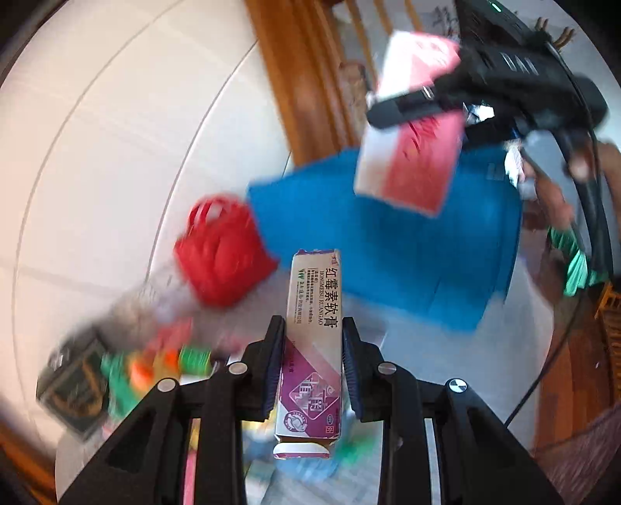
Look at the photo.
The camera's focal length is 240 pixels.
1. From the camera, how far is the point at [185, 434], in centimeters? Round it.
6 centimeters
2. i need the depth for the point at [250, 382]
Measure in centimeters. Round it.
8 centimeters
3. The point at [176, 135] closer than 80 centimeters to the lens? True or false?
True
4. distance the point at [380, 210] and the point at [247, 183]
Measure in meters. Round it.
0.62 meters
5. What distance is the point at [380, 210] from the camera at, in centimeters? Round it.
33 centimeters
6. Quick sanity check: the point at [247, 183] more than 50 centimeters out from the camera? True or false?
True
